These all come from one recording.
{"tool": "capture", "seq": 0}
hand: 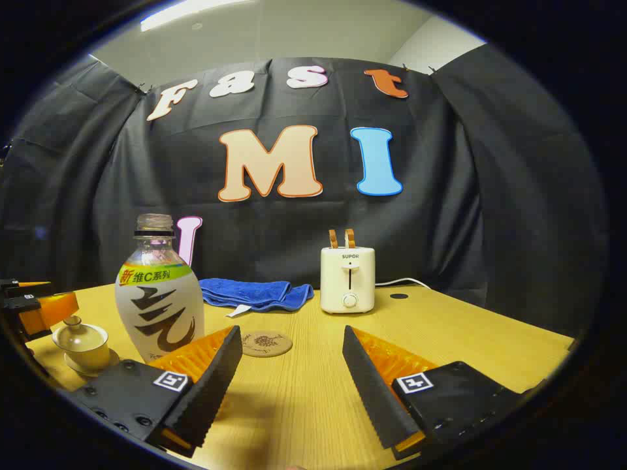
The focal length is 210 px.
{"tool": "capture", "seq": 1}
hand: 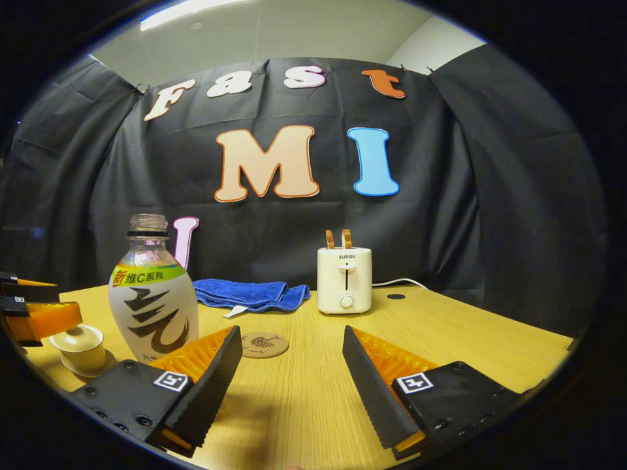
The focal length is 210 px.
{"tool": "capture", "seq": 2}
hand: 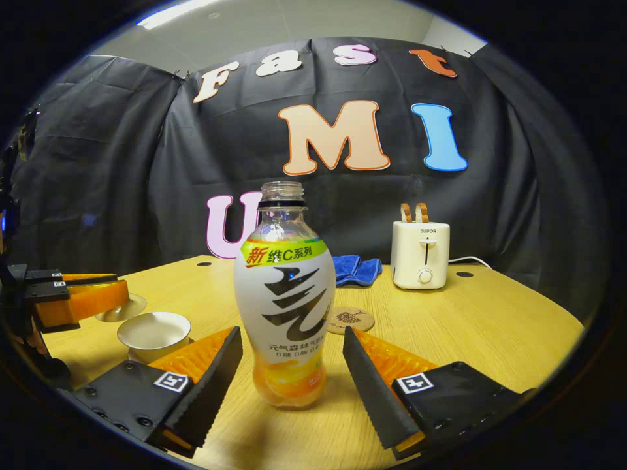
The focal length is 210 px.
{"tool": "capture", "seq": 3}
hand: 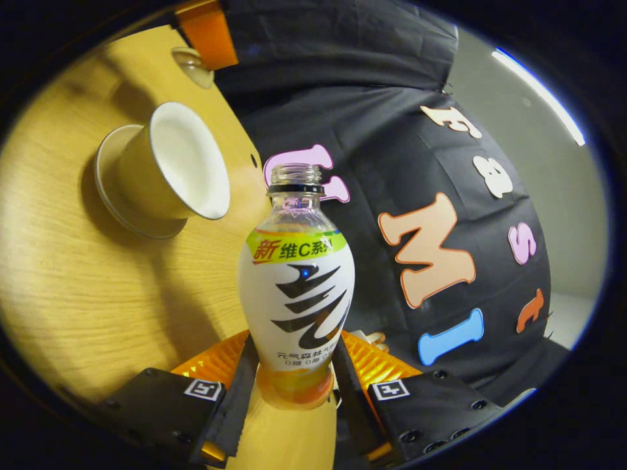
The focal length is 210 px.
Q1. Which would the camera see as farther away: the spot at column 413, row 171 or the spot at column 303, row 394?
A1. spot at column 413, row 171

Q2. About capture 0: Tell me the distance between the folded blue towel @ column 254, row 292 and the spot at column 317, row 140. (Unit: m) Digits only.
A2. 0.509

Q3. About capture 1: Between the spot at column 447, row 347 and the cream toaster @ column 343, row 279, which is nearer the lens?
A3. spot at column 447, row 347

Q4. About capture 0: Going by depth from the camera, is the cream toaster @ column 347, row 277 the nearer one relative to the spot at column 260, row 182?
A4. Yes.

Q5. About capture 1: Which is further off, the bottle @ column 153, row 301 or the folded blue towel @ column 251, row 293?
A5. folded blue towel

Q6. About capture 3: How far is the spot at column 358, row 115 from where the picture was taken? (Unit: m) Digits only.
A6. 0.708

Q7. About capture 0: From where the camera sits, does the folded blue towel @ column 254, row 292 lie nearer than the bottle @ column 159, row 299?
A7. No.

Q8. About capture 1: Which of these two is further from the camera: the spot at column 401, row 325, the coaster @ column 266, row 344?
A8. spot at column 401, row 325

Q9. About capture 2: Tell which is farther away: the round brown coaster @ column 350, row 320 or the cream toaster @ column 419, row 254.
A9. cream toaster

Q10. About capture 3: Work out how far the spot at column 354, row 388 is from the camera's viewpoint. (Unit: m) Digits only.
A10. 0.065

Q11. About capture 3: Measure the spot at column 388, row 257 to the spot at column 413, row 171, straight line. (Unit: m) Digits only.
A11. 0.331

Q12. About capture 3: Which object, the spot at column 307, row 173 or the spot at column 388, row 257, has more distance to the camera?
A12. spot at column 388, row 257

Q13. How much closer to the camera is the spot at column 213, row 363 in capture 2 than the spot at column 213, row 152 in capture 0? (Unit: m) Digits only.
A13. 0.496

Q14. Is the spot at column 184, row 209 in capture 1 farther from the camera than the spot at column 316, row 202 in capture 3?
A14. Yes.

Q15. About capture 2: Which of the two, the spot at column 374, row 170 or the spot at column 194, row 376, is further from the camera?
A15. spot at column 374, row 170

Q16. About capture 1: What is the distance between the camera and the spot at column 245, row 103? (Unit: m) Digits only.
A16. 0.564

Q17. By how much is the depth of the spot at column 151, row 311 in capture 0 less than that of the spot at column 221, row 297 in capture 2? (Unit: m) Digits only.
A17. 0.294

